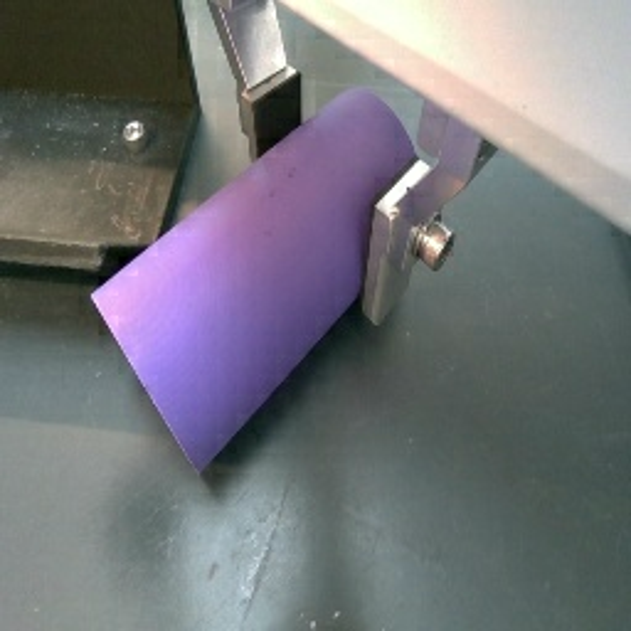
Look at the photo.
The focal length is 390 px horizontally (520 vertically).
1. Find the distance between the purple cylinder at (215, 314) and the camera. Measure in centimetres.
11.0 centimetres
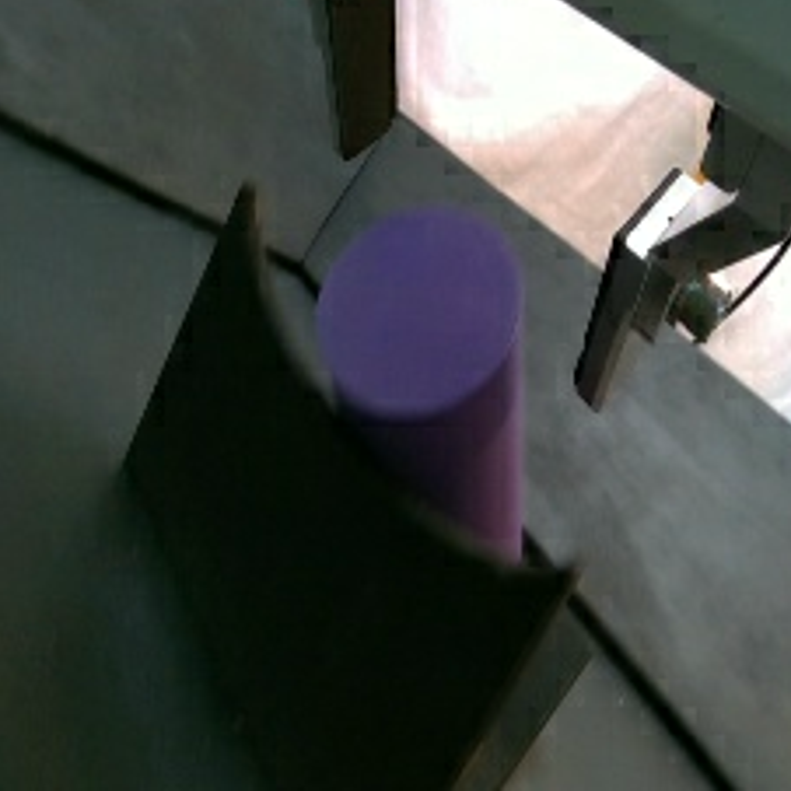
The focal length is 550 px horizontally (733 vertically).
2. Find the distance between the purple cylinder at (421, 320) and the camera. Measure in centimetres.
12.6 centimetres
